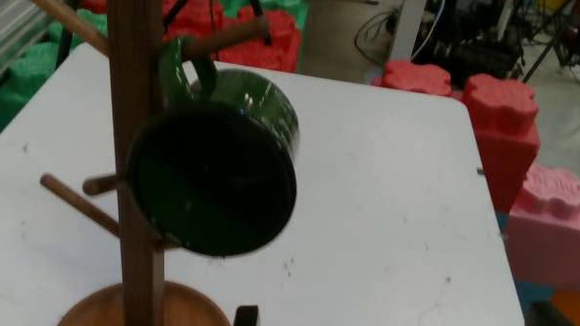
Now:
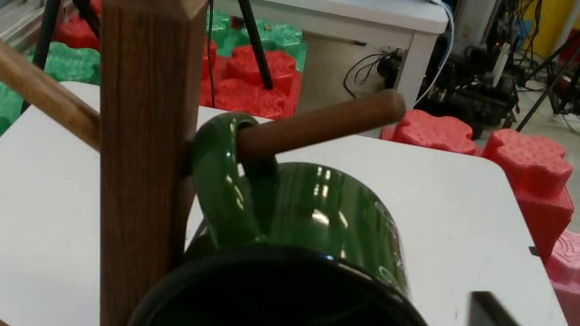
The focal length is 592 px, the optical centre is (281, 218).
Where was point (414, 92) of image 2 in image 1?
[409, 45]
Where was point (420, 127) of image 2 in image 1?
[402, 74]
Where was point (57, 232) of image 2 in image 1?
[88, 159]
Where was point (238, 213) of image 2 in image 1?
[181, 85]
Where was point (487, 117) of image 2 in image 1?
[491, 70]
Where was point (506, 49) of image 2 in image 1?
[510, 3]
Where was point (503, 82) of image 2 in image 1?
[509, 36]
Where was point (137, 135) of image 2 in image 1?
[128, 46]
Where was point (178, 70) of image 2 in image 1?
[146, 8]
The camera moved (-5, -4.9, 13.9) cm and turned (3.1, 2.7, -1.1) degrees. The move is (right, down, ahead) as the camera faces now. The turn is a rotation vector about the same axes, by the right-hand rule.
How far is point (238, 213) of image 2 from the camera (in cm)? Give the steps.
Match in image 1: (181, 85)
Lens distortion: small
Corrected for the turn = (181, 85) rotated by (-3.1, -2.7, 1.1) degrees = (156, 115)
Shift in y = 115 - 213 = -98 px
Pixels from centre = 115 - 218 = -103 px
Depth = (focal length · move down - pixels from centre · move ahead) / shift = (592 · (-4.9) - (-103) · 13.9) / (-98) = (-2900.8 - (-1431.7)) / (-98) = -1469.1 / (-98) = 15.0 cm
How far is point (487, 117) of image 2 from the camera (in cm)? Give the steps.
Match in image 1: (491, 70)
Lens distortion: small
Corrected for the turn = (491, 70) rotated by (-3.1, -2.7, 1.1) degrees = (460, 109)
Shift in x = 460 - 487 = -27 px
Pixels from centre = 460 - 281 = 179 px
Depth = (focal length · move right - pixels from centre · move ahead) / shift = (592 · (-5) - 179 · 13.9) / (-27) = (-2960 - 2488.1) / (-27) = -5448.1 / (-27) = 201.8 cm
